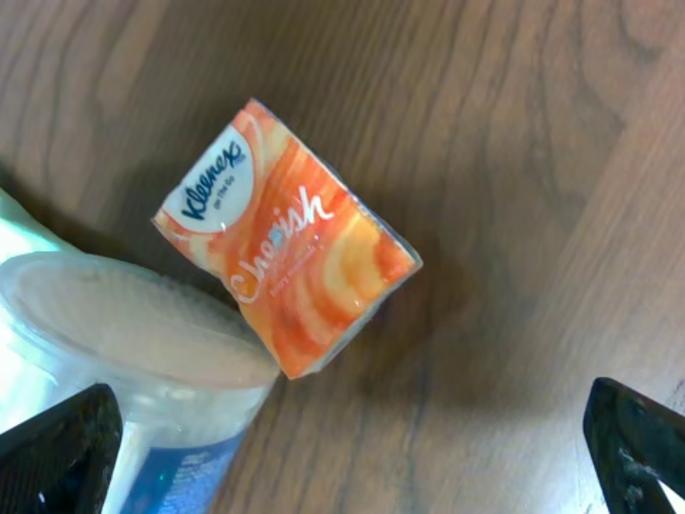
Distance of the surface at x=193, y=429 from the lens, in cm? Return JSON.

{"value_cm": 11.4}

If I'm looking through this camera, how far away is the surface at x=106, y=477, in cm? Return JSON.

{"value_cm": 9.2}

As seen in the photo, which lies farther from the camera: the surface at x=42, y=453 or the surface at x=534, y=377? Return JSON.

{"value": "surface at x=534, y=377"}

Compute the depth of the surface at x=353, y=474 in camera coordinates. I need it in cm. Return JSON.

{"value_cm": 15.5}

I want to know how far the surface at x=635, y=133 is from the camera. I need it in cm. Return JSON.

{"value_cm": 14.0}

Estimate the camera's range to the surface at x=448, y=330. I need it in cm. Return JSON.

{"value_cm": 15.0}

